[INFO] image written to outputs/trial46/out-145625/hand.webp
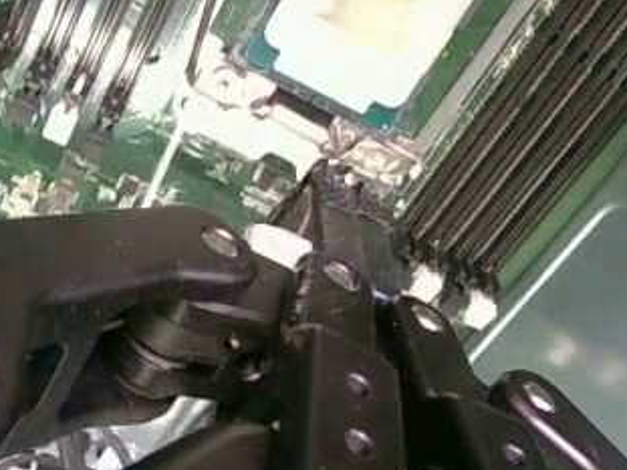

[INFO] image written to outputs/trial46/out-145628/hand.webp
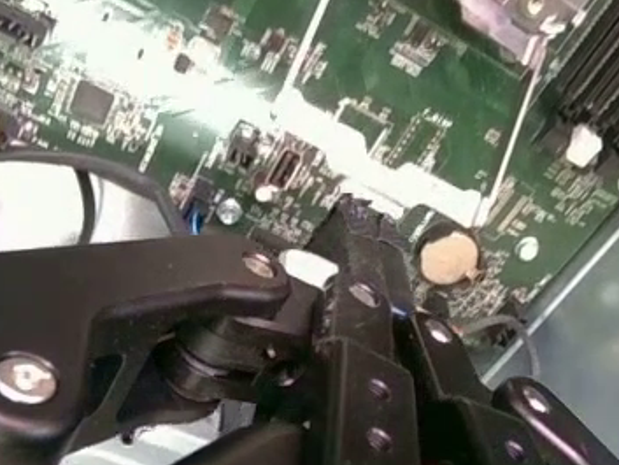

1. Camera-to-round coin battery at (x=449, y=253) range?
231mm
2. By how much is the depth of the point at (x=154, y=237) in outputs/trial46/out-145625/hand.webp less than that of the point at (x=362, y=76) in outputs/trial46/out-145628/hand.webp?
101mm
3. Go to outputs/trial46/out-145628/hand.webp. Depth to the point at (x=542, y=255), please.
239mm
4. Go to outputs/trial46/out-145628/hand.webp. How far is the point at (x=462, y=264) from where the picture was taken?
233mm
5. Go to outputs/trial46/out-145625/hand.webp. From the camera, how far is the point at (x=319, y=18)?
205mm
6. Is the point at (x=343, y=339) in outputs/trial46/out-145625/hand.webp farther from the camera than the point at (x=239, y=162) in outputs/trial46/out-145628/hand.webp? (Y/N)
N
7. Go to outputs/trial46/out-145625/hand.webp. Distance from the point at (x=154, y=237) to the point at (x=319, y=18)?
114mm
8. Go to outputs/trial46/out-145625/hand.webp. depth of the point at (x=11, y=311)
79mm
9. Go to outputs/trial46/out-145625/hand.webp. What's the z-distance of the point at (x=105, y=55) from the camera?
212mm
